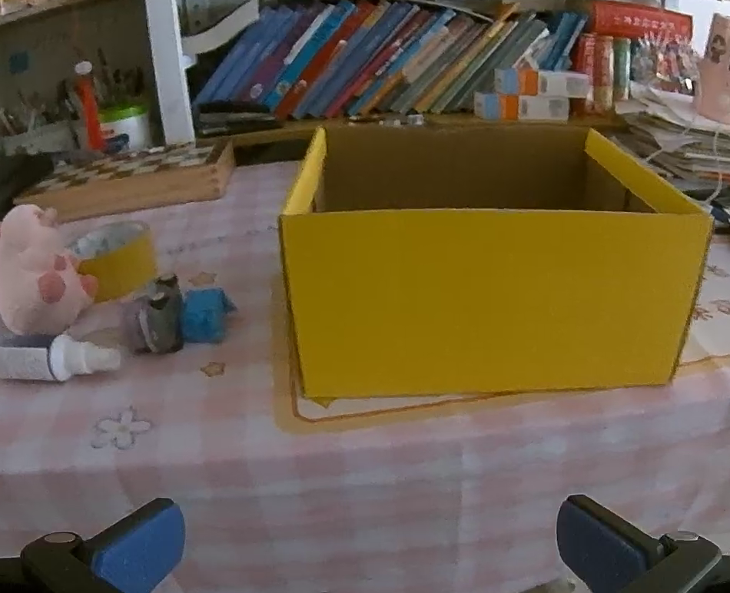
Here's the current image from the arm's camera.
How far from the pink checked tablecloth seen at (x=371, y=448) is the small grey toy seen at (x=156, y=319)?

The distance separating the small grey toy seen at (x=156, y=319) and the pink checked tablecloth seen at (x=371, y=448) is roughly 7 inches.

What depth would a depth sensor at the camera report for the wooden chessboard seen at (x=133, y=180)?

By my estimate, the wooden chessboard seen at (x=133, y=180) is 26 inches from the camera.

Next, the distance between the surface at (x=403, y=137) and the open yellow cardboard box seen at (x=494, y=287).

A string stretched from the surface at (x=403, y=137) to the open yellow cardboard box seen at (x=494, y=287) would measure 9 inches.

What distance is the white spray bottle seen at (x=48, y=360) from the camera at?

The image puts the white spray bottle seen at (x=48, y=360) at a depth of 14 inches.

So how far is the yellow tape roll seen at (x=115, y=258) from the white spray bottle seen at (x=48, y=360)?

The distance separating the yellow tape roll seen at (x=115, y=258) and the white spray bottle seen at (x=48, y=360) is roughly 5 inches.

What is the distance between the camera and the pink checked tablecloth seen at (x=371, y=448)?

The pink checked tablecloth seen at (x=371, y=448) has a depth from the camera of 12 inches.

